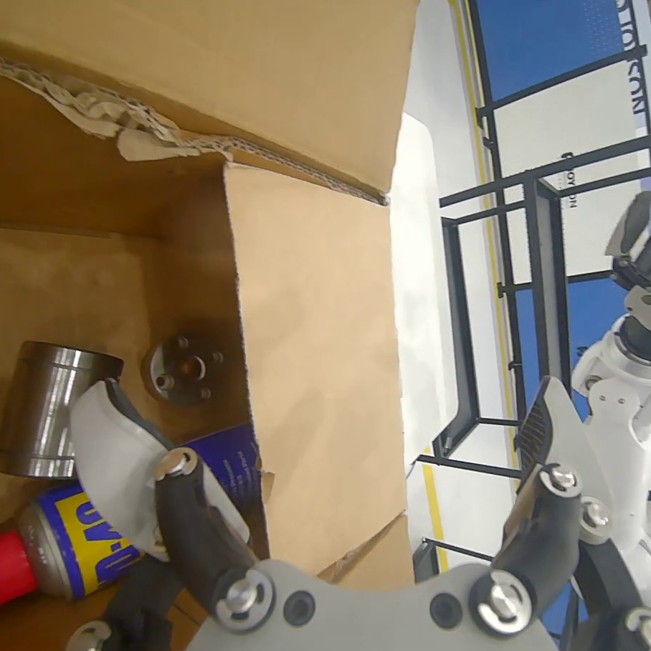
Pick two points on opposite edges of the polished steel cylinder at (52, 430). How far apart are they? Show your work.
Physical span: about 7.2 cm
Opposite edges: (41, 478), (73, 348)
Span in the image = sqrt((73 - 41)^2 + (478 - 348)^2) = 134 px
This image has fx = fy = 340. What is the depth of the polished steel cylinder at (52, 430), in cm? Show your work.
Distance from the camera = focal length * physical span / span in the image = 340 * 7.2 / 134 = 18.3 cm
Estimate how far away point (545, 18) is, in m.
2.321
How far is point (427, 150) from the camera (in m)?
0.644
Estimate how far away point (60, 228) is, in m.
0.207
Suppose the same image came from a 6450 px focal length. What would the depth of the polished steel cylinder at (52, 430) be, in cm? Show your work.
Distance from the camera = focal length * physical span / span in the image = 6450 * 7.2 / 134 = 346.6 cm
